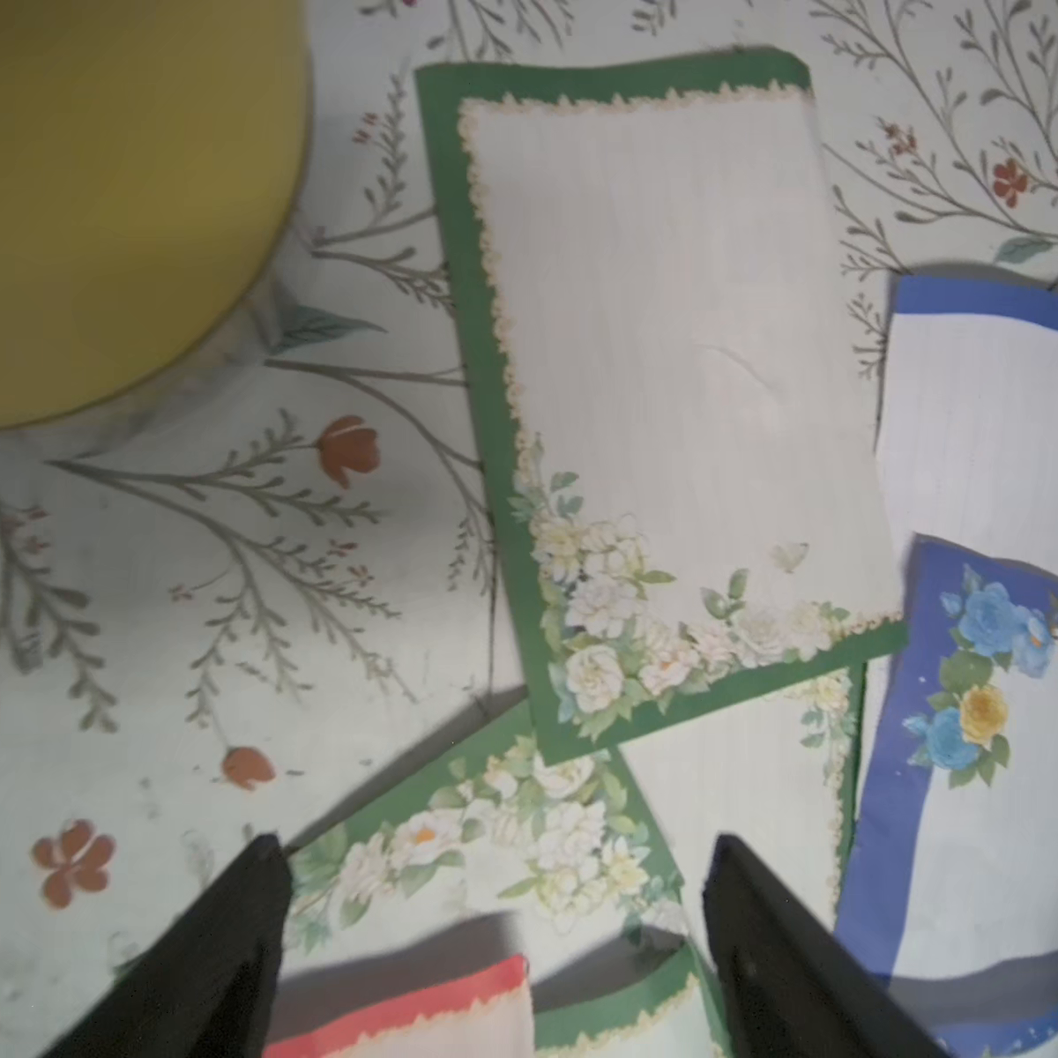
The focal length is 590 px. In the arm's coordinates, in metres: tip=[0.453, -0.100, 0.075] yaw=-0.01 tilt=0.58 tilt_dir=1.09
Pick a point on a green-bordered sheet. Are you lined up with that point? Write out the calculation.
Green-bordered sheet: pixel (674, 394)
Going straight down, the gripper lands at: (430, 754)
Error right in the image ≈ 0.069 m
Error up in the image ≈ 0.089 m
Image right, in the arm's axes = (cos(yaw), sin(yaw)) = (cos(-0.01), sin(-0.01)) = (1.000, -0.010)
Image up, in the arm's axes = (-sin(yaw), cos(yaw)) = (0.010, 1.000)
Move = error right · image right + error up · image up = 0.069 · (1.000, -0.010) + 0.089 · (0.010, 1.000) = (0.070, 0.088) m
Target = tip + move = (0.453, -0.100) + (0.070, 0.088) = (0.523, -0.012) m
Distance to move = √(0.070² + 0.088²) = 0.112 m
Lined up (within 0.02 m)? 0.112 ≥ 0.02, so no
